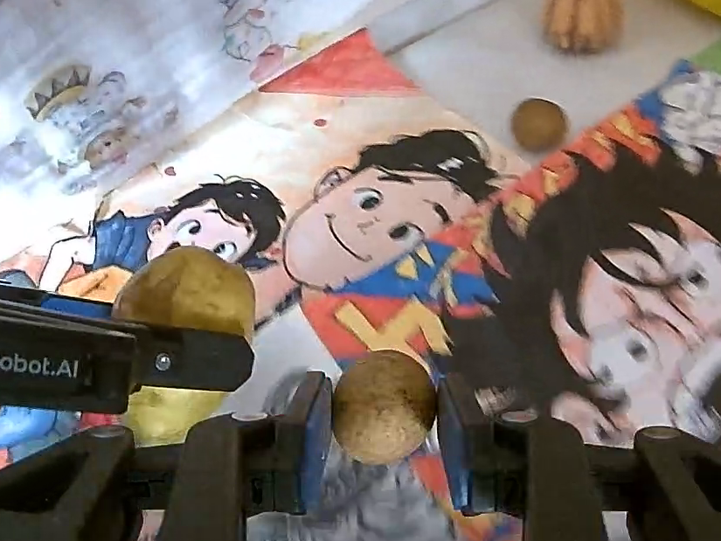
**To put the loose small fruit at <539, 120> at the image centre by turning the camera, should the camera turn left or right?
A: left
B: right**
B

**A person faces the camera. To push the loose small fruit at <539, 120> toward the small round brown fruit at <384, 404>, which way should they slide it, their right or left?
A: right
B: left**
A

**Pushing it toward the image centre, which direction does the striped fruit at <582, 8> go: left or right?
A: right
B: left**
B

**With fake shallow focus locked on the nearest part of the scene, which of the small round brown fruit at <384, 404> or the loose small fruit at <539, 120> would look crisper?
A: the loose small fruit
B: the small round brown fruit**
B

**Seen from the camera, does reaching the small round brown fruit at <384, 404> from its right put the hand between the striped fruit at <582, 8> and the small round brown fruit at <384, 404>?
A: no
B: yes**
B

**Suppose the picture is drawn on a screen starting at its top row. Which shows up first, the loose small fruit at <539, 120> or the small round brown fruit at <384, 404>?
A: the loose small fruit
B: the small round brown fruit**
A

